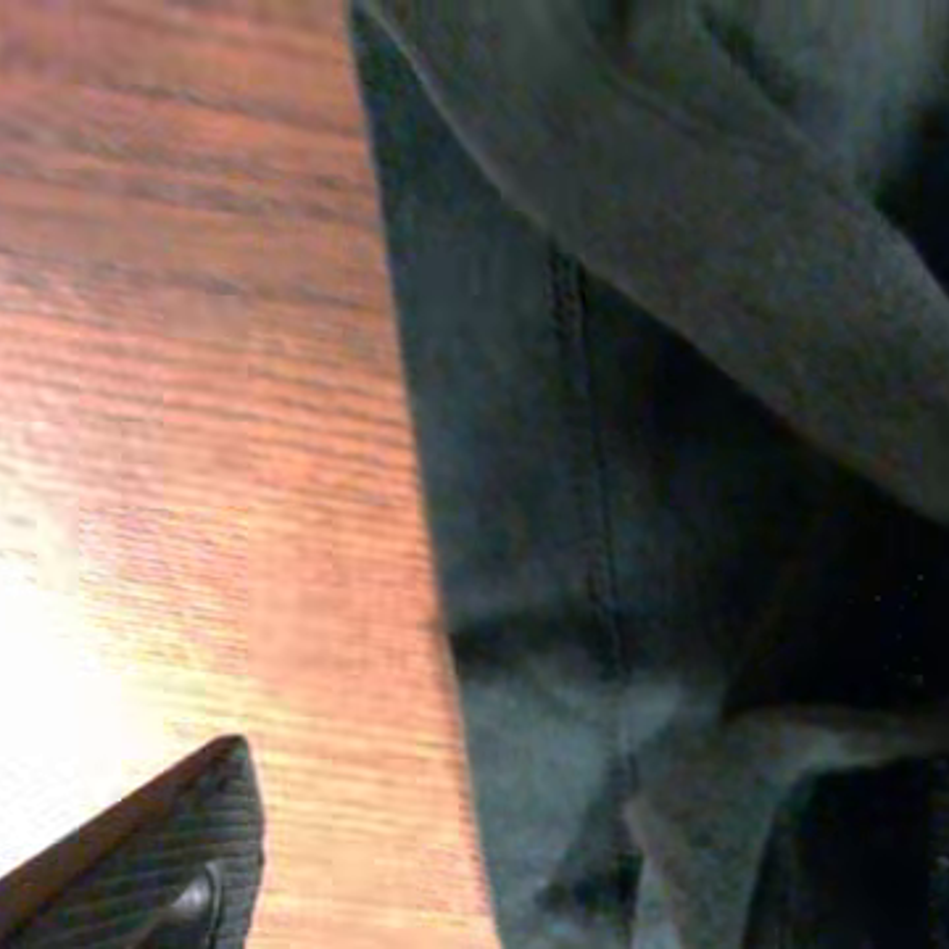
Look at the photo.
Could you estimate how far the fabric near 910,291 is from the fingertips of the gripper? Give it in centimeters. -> 7.3
